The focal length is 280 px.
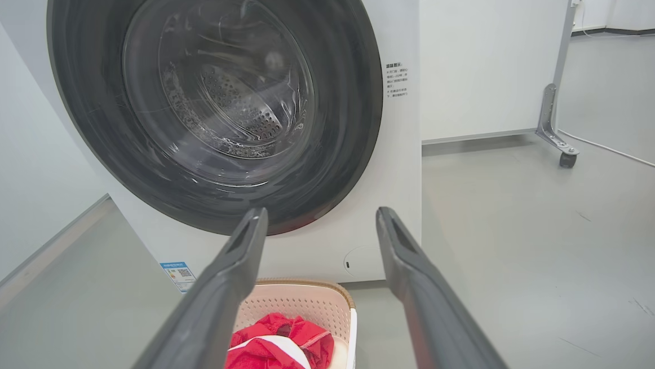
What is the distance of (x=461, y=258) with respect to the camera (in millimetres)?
669

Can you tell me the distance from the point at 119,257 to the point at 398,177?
1061 mm

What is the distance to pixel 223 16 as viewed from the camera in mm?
411

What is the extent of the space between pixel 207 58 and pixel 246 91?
74mm

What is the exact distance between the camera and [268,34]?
1.376 feet

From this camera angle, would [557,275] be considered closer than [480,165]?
Yes

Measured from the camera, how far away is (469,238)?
0.719m

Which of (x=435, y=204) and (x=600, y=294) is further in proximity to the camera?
(x=435, y=204)

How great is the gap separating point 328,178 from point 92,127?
0.403m

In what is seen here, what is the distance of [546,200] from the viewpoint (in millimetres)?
790

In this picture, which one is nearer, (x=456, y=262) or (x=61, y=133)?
(x=456, y=262)

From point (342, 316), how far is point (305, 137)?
332 mm

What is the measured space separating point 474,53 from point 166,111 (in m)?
0.926

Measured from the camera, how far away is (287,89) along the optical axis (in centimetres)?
46.8

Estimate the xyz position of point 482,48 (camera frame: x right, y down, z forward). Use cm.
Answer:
(50.4, -43.9, 92.1)

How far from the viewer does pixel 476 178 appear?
0.968m

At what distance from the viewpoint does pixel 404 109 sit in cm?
43.3

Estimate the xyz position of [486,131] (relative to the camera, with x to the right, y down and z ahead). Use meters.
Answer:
(0.596, -0.197, 1.044)

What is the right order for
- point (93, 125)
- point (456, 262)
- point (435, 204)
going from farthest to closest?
point (435, 204) → point (456, 262) → point (93, 125)

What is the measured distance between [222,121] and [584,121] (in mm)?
1429

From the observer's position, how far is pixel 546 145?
106.5cm

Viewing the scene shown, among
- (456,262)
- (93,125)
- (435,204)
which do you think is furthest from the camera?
(435,204)

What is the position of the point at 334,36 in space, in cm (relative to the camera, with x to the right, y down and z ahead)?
(0.9, -19.2, 37.9)
